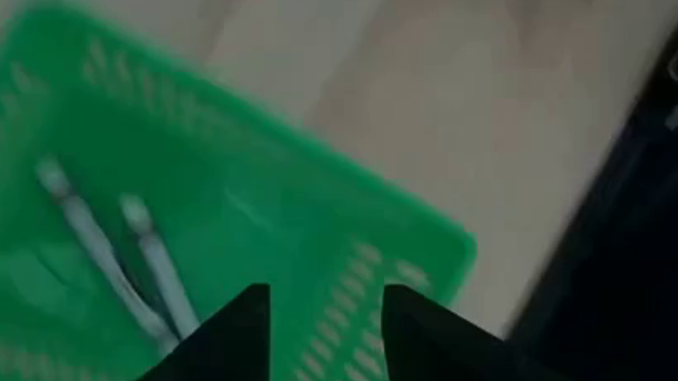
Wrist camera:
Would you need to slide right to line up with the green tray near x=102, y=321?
No.
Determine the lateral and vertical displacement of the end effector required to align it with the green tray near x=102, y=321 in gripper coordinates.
Move the gripper 7.4 centimetres left and 4.5 centimetres down.
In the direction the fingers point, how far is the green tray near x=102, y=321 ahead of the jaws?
The green tray near x=102, y=321: 7.1 centimetres.
